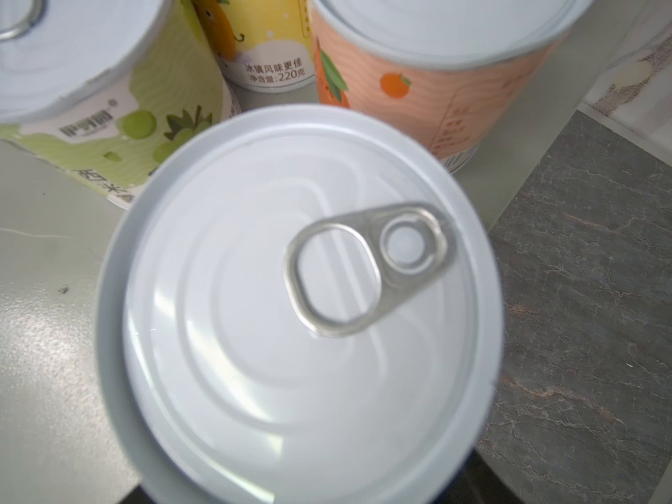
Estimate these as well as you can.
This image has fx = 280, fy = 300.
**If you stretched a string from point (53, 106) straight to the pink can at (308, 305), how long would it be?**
3.0 inches

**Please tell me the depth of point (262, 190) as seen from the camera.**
2.3 inches

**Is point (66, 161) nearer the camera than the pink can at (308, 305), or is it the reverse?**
the pink can at (308, 305)

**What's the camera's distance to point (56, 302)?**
4.5 inches

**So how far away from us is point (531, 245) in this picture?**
18.7 inches

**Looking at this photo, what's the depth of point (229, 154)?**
2.4 inches

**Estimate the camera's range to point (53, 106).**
2.5 inches

